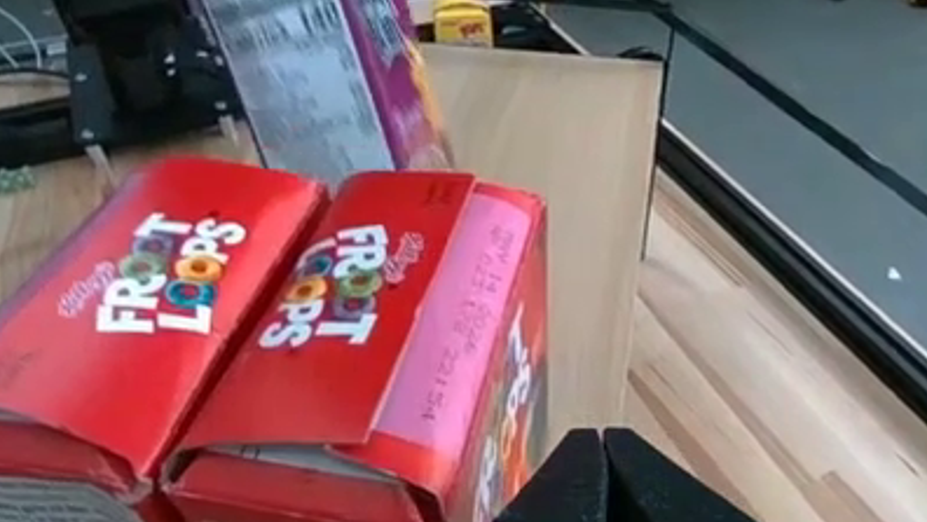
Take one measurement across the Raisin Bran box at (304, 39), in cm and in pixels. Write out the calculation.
Real size: about 5.4 cm
Edge pixels: (227, 64), (406, 8)
Size in pixels = sqrt((406 - 227)^2 + (64 - 8)^2) = 188 px
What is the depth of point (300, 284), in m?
0.120
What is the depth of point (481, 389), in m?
0.108
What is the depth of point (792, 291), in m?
0.519
